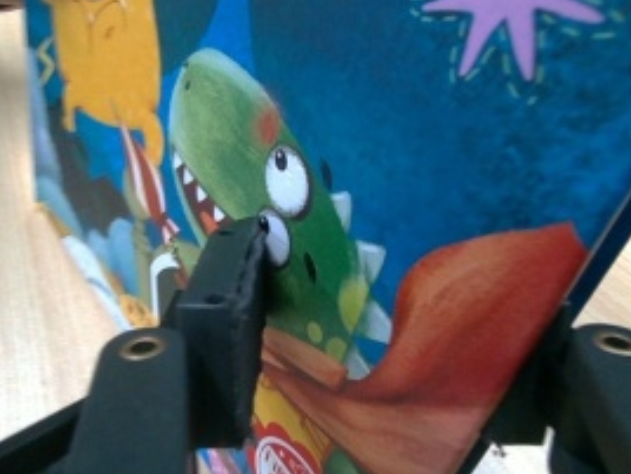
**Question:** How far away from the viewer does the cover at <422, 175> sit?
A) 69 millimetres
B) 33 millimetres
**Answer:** A)

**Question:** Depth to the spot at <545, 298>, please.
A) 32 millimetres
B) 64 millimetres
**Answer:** B)

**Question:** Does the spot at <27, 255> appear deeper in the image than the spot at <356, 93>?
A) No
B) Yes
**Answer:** B)

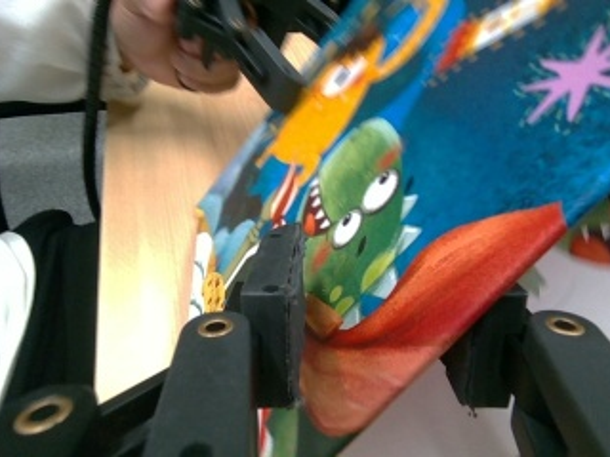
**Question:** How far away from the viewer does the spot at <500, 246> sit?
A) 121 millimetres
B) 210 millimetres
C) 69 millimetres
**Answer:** C)

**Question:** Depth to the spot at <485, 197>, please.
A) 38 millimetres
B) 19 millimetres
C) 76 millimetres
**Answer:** C)

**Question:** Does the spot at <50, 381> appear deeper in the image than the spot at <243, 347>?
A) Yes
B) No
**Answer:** A)

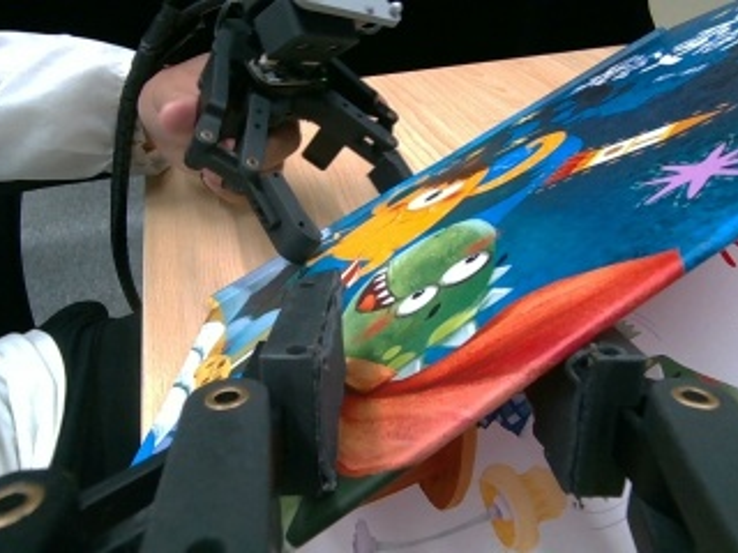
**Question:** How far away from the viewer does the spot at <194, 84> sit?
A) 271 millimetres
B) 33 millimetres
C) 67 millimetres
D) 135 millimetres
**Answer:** A)

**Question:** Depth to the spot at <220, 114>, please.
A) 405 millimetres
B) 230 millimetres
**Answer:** B)

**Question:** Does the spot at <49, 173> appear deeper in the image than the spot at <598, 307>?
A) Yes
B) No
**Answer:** A)

